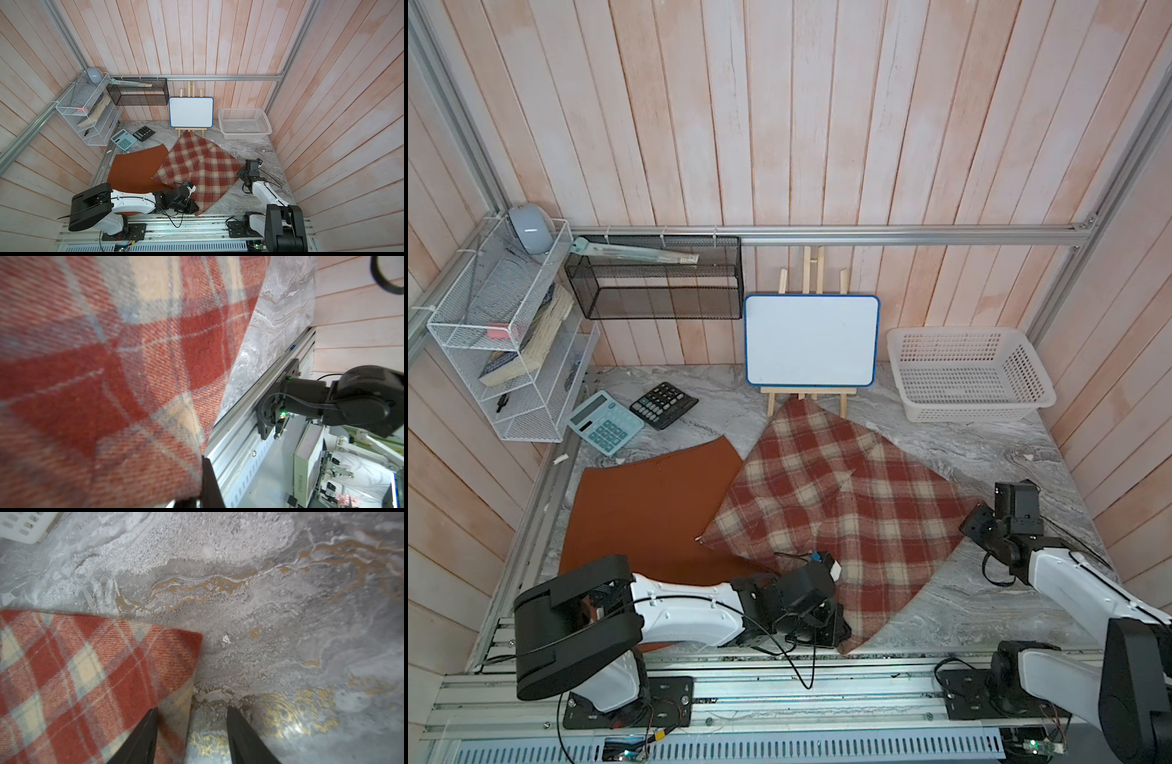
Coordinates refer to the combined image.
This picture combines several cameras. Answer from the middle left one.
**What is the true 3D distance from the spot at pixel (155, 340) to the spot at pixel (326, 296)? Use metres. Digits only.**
0.55

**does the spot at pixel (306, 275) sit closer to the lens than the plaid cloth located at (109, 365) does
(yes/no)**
No

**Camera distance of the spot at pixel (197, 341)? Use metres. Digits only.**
0.10

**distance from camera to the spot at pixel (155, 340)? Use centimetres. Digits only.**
8

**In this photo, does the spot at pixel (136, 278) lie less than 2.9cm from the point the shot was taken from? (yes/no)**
No

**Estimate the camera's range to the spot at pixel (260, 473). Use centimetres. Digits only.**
27

